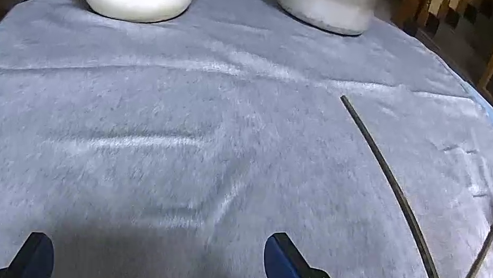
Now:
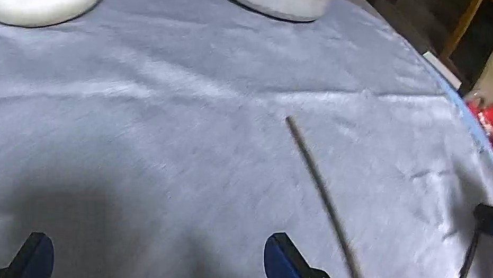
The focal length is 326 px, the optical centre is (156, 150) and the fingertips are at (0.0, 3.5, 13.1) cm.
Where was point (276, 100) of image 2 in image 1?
[333, 84]
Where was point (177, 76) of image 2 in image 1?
[257, 62]
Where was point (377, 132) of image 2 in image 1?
[411, 115]
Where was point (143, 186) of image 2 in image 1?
[242, 128]
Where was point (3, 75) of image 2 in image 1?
[118, 51]
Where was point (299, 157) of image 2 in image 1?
[353, 122]
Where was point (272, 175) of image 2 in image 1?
[334, 131]
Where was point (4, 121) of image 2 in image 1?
[124, 80]
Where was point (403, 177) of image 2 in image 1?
[435, 148]
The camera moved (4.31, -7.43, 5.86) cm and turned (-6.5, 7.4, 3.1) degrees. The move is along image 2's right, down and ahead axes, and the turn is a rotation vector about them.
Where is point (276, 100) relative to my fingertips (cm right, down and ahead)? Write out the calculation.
Match in image 1: (333, 84)
Lens distortion: too large to triangulate
Depth by eye ≈ 27.4 cm
Right of the camera ≈ 10.8 cm
Down from the camera ≈ -4.5 cm
Offset = (right, down, depth) - fingertips = (10.8, -4.5, 27.4) - (0.0, 3.5, 13.1) = (10.8, -8.0, 14.3) cm
Between the fingers? no
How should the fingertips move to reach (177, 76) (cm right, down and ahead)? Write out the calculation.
Match in image 1: (257, 62)
Lens distortion: too large to triangulate
Depth by eye ≈ 27.7 cm
Right of the camera = (x - centre x) × depth / focal length = (177 - 156) × 27.7 / 326 = 1.8 cm
Down from the camera = (y - centre y) × depth / focal length = (76 - 150) × 27.7 / 326 = -6.3 cm
Offset = (right, down, depth) - fingertips = (1.8, -6.3, 27.7) - (0.0, 3.5, 13.1) = (1.8, -9.8, 14.6) cm
Between the fingers? no
